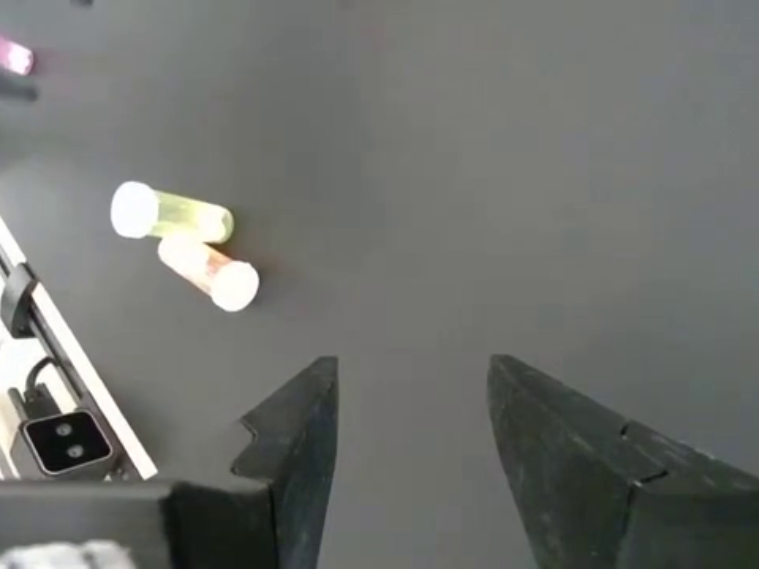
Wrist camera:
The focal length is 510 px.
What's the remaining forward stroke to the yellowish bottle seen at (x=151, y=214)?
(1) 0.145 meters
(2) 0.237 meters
1
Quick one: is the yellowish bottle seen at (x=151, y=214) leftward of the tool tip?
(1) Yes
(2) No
1
